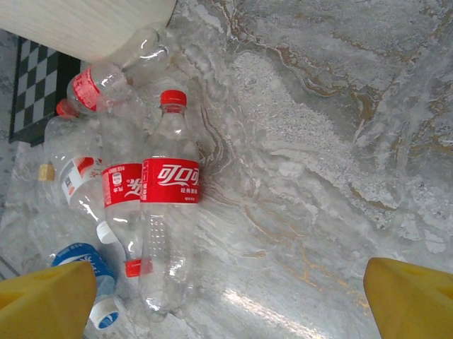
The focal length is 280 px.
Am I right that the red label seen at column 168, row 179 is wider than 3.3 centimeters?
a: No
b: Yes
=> b
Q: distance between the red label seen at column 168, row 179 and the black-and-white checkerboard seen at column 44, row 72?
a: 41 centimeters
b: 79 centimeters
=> a
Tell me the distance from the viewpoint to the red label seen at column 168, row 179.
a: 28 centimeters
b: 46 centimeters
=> a
